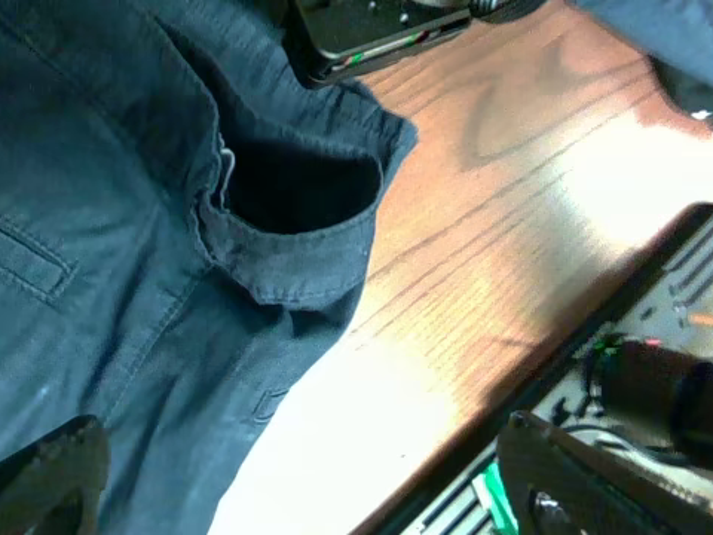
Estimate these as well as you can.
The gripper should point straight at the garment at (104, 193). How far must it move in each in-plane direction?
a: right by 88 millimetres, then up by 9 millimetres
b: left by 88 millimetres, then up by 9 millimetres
b: left by 88 millimetres, then up by 9 millimetres
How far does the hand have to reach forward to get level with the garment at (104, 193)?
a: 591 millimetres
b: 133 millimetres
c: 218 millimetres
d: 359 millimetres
b: 133 millimetres
